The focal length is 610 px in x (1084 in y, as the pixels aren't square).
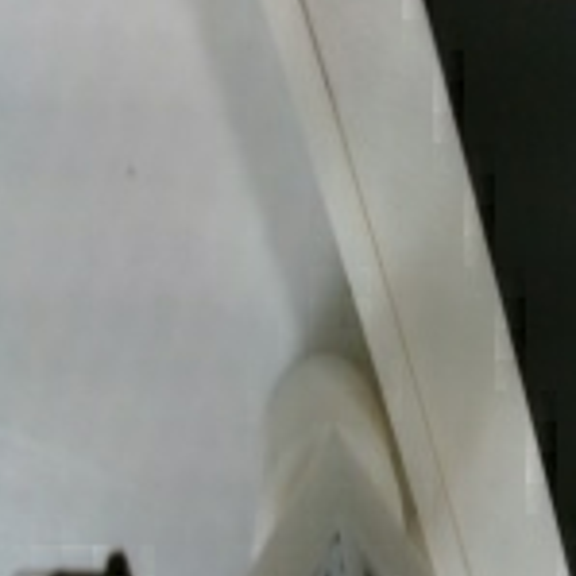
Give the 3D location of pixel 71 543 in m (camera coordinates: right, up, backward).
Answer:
(-0.053, -0.035, -0.156)

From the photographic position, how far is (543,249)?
150 mm

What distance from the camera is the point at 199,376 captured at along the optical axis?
0.150 metres

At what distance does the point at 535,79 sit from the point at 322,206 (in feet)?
0.179

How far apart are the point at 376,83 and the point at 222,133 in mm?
41

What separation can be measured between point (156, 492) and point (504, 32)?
10.5cm

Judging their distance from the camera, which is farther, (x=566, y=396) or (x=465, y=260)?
(x=566, y=396)

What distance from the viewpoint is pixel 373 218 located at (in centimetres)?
11.9

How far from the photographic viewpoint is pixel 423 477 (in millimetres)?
127

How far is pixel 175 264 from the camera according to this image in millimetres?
146

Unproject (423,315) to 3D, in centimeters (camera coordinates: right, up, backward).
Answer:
(2.8, -0.3, -12.2)

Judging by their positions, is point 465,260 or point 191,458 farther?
point 191,458

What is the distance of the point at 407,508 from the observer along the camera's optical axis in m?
0.132

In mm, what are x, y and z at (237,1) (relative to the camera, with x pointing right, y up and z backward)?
(-11, 36, -137)

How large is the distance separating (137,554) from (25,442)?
0.099ft

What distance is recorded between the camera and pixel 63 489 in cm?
15.4

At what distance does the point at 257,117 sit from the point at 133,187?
0.029 m

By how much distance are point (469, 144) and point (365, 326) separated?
0.044m

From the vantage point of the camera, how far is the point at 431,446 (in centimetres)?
12.6

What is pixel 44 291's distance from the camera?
14.7 centimetres

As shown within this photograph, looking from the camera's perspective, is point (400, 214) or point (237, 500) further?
point (237, 500)
